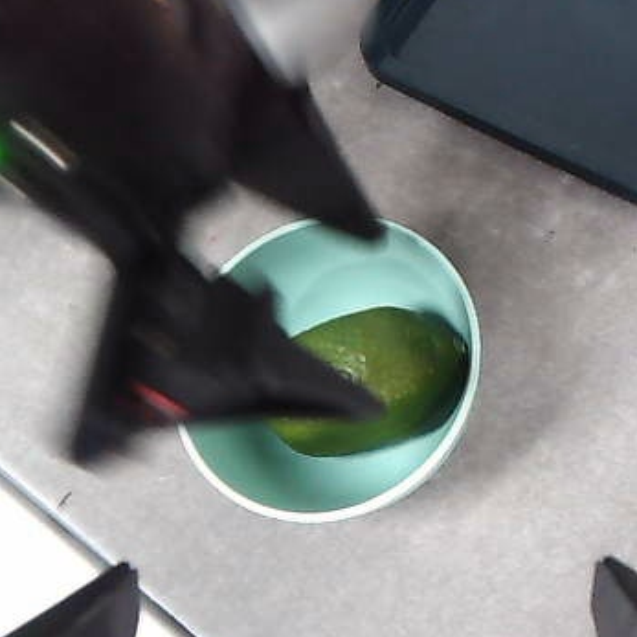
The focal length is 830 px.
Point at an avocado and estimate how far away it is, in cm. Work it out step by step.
Pixel: (401, 364)
Edges: (349, 314), (384, 447)
Span in the image = √((384 - 349)² + (447 - 314)²) = 138 px
Real span ≈ 5.4 cm
Distance from the camera = focal length × real span / span in the image = 830 × 5.4 / 138 = 32.5 cm
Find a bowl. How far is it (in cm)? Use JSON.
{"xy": [316, 494], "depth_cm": 32.0}
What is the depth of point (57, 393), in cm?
40.1
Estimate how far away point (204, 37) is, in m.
0.18
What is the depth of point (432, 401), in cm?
30.8
